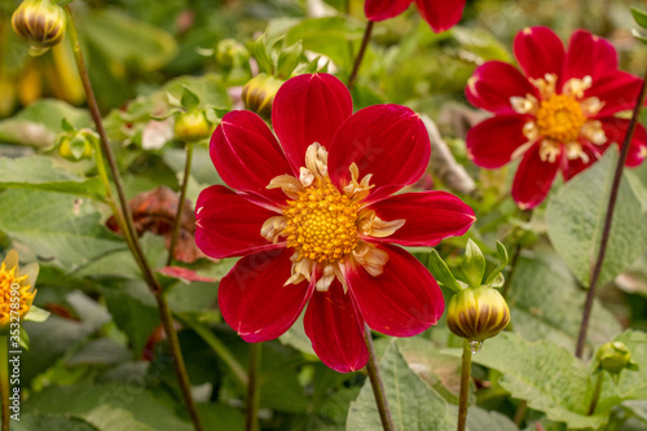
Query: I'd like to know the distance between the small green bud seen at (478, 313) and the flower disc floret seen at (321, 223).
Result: 7.1cm
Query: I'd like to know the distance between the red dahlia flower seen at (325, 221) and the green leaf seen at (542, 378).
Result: 10.9cm
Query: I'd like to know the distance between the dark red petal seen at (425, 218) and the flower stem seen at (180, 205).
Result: 11.0cm
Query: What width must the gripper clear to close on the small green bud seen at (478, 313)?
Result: 1.9cm
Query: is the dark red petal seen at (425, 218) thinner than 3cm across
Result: yes
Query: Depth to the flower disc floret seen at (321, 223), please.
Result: 38.6cm
